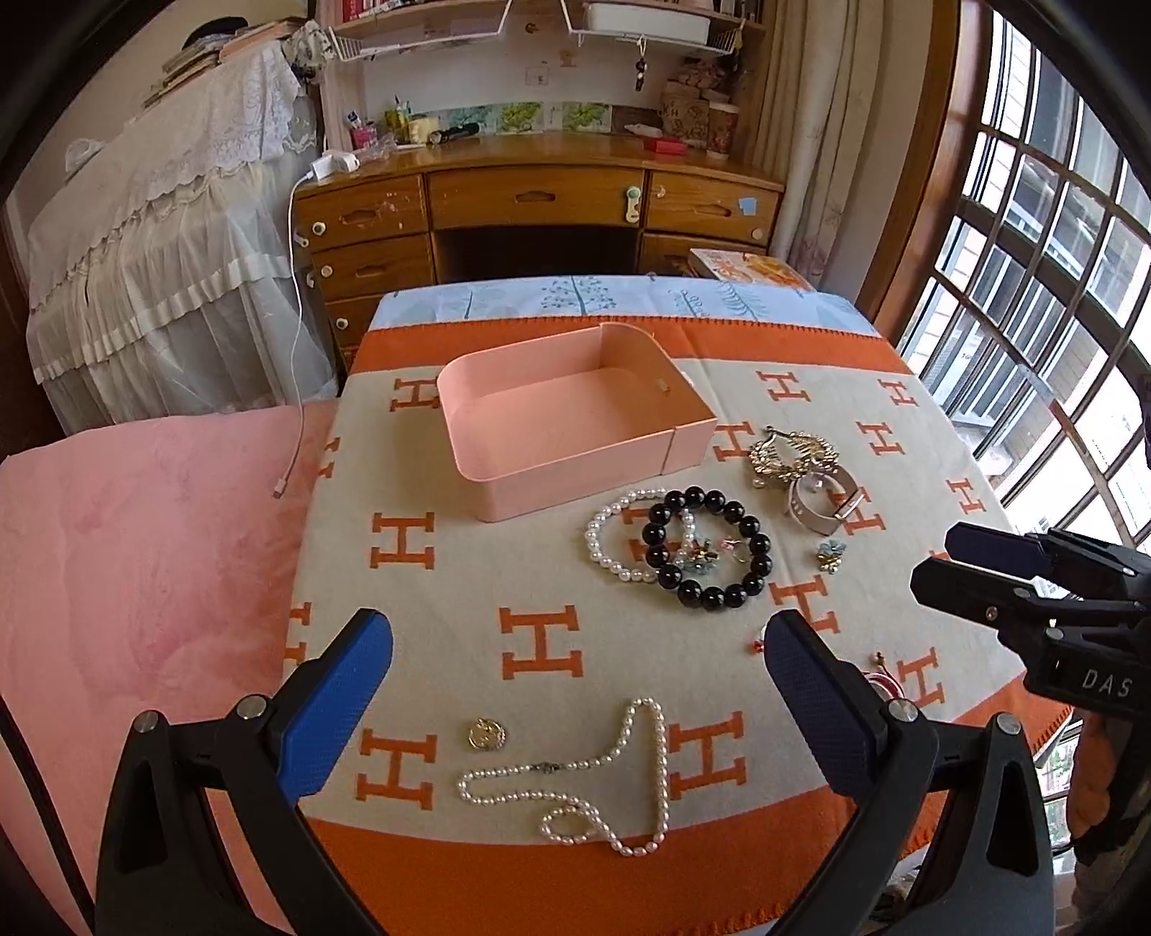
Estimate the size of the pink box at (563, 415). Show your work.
Real size ~ 18.7 cm
Opposite edges: (451, 446), (688, 382)
Apparent size = sqrt((688 - 451)**2 + (446 - 382)**2) = 245 px
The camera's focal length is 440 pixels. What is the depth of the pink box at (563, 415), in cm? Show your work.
Distance = focal length * real size / apparent size = 440 * 18.7 / 245 = 33.6 cm
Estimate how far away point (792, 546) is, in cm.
28.9
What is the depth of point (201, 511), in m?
0.43
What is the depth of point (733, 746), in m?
0.21
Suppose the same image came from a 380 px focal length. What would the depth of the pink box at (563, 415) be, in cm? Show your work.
Distance = focal length * real size / apparent size = 380 * 18.7 / 245 = 29.0 cm
